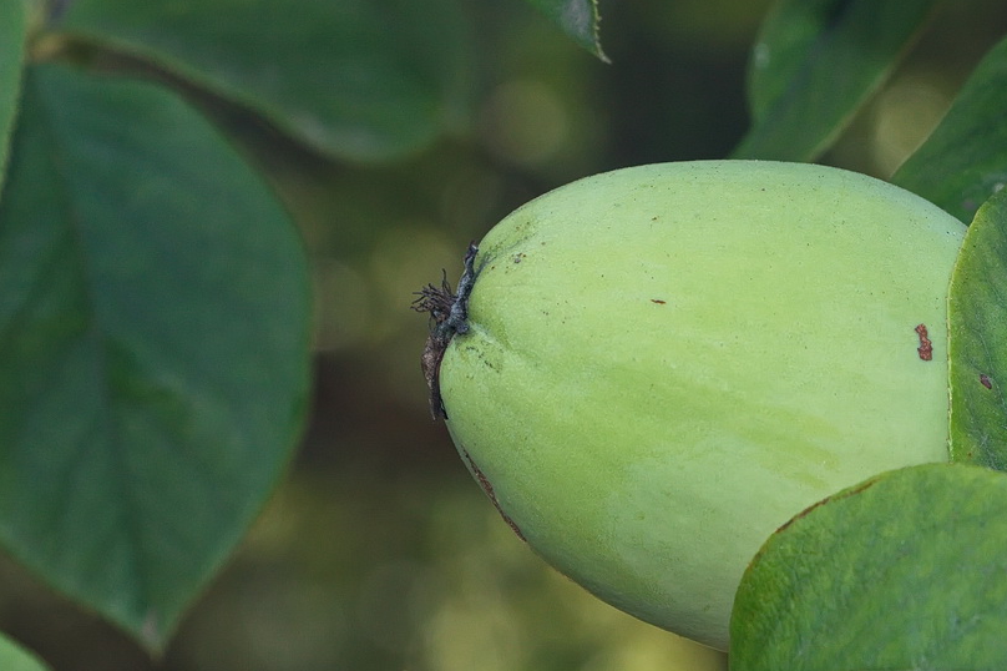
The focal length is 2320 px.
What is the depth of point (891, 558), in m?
0.315
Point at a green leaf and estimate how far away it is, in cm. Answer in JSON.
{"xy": [954, 659], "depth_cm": 30.3}
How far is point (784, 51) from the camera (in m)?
0.502
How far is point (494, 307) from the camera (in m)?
0.354
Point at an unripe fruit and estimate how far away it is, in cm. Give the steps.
Position in the image: (697, 366)
Endpoints: (466, 460), (959, 245)
Apparent size = sqrt((959 - 466)**2 + (460 - 245)**2) = 538 px
Actual size ~ 7.9 cm
Depth = focal length * actual size / apparent size = 2320 * 7.9 / 538 = 34.1 cm
